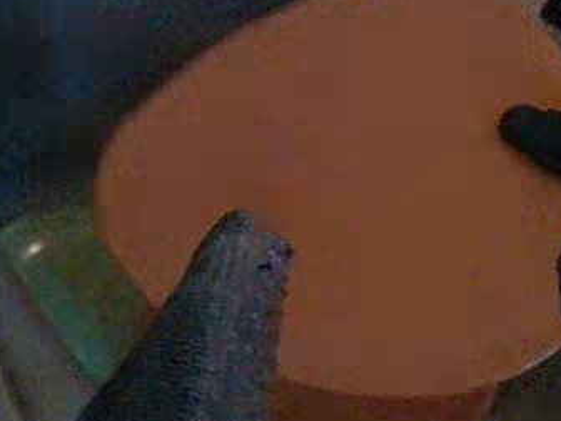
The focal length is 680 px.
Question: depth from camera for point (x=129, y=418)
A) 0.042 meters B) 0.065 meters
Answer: B)

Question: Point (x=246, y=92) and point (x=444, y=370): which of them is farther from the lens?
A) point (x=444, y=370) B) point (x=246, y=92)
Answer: B)

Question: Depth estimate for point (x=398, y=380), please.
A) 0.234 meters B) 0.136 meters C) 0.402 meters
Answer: A)

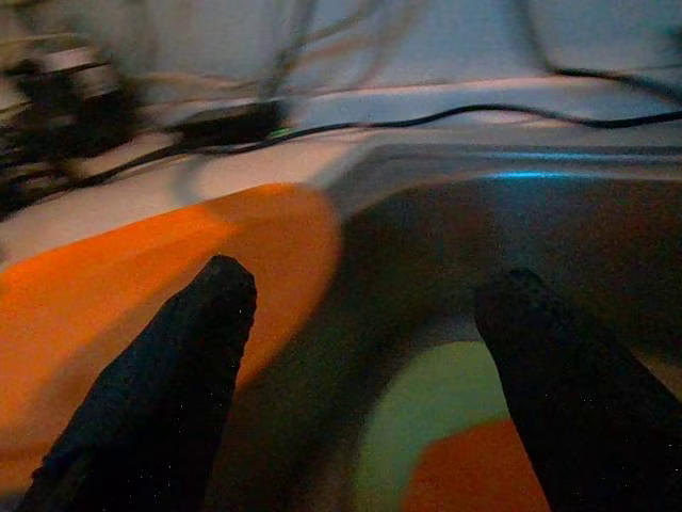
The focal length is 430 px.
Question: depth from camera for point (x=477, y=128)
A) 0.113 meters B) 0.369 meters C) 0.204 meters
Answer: B)

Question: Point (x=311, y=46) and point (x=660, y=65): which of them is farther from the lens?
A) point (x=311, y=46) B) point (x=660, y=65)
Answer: A)

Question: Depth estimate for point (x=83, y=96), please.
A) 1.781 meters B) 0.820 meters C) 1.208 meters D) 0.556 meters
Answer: D)

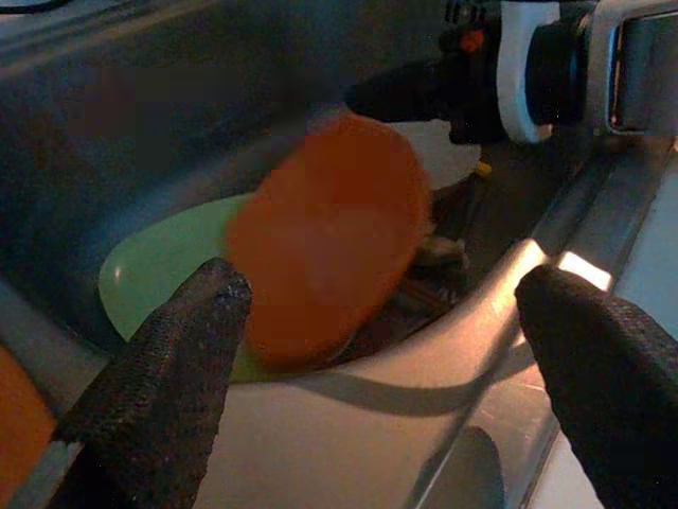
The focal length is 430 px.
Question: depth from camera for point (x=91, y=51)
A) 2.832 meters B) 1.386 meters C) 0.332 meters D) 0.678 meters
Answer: C)

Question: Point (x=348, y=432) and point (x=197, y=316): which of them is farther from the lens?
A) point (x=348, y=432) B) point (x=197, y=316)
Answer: A)

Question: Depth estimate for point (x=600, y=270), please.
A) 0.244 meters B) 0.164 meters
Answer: B)

